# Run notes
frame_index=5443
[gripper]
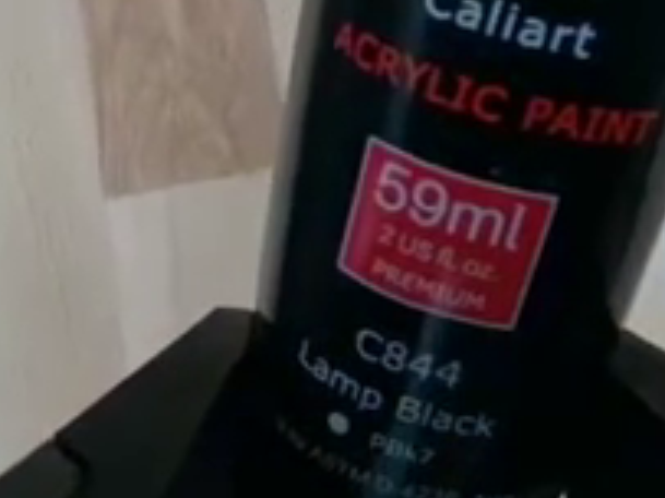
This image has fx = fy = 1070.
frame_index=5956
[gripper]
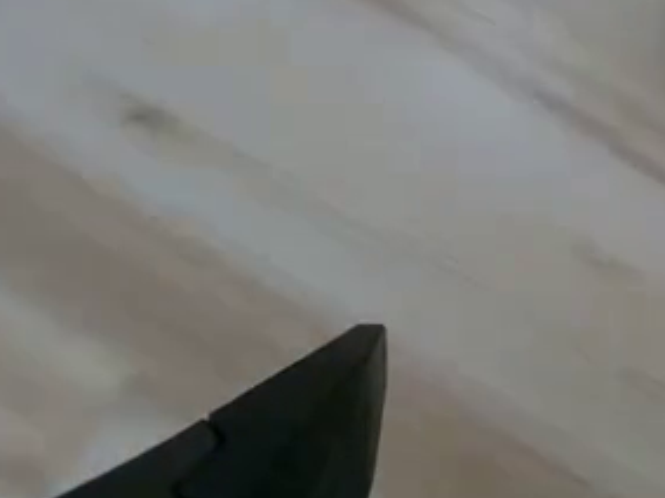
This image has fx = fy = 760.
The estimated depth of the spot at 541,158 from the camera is 188 mm.
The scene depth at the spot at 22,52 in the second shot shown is 216 mm.
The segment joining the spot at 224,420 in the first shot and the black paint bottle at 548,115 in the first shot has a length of 35 mm.
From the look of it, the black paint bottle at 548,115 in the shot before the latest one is 72 mm from the camera.
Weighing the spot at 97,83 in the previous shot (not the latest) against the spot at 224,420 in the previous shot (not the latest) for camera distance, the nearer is the spot at 224,420 in the previous shot (not the latest).
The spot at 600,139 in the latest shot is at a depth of 185 mm.
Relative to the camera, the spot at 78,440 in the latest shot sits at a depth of 216 mm.
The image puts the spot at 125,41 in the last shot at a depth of 210 mm.
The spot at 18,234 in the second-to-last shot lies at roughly 260 mm from the camera.
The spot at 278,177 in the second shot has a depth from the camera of 203 mm.
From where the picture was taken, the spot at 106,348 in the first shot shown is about 256 mm away.
